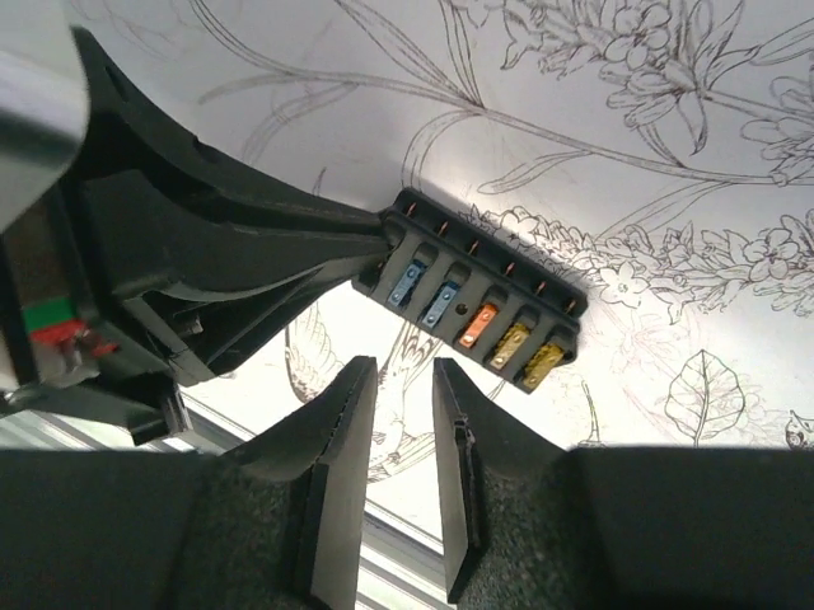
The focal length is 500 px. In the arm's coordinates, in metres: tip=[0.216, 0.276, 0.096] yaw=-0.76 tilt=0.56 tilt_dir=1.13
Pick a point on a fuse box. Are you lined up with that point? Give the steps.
Fuse box: at (450, 278)
Spot straight below the gripper: (430, 294)
Gap right in the image ≈ 0.008 m
Gap up in the image ≈ 0.008 m
Image right, in the arm's axes = (cos(yaw), sin(yaw)) = (cos(-0.76), sin(-0.76)) = (0.725, -0.689)
Image up, in the arm's axes = (-sin(yaw), cos(yaw)) = (0.689, 0.725)
Move = gap right × image right + gap up × image up = 0.008 × (0.725, -0.689) + 0.008 × (0.689, 0.725) = (0.011, 0.000) m
New position = tip + move = (0.216, 0.276) + (0.011, 0.000) = (0.227, 0.276) m
Length of the move = √(0.011² + 0.000²) = 0.011 m
Lined up (within 0.02 m)? 0.011 < 0.02, so yes
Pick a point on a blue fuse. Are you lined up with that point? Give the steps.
Blue fuse: at (413, 272)
Spot straight below the gripper: (430, 294)
Gap right in the image ≈ -0.007 m
Gap up in the image ≈ 0.010 m
Image right, in the arm's axes = (cos(yaw), sin(yaw)) = (cos(-0.76), sin(-0.76)) = (0.725, -0.689)
Image up, in the arm's axes = (-sin(yaw), cos(yaw)) = (0.689, 0.725)
Move = gap right × image right + gap up × image up = -0.007 × (0.725, -0.689) + 0.010 × (0.689, 0.725) = (0.002, 0.012) m
New position = tip + move = (0.216, 0.276) + (0.002, 0.012) = (0.218, 0.288) m
Length of the move = √(0.002² + 0.012²) = 0.012 m
Lined up (within 0.02 m)? 0.012 < 0.02, so yes
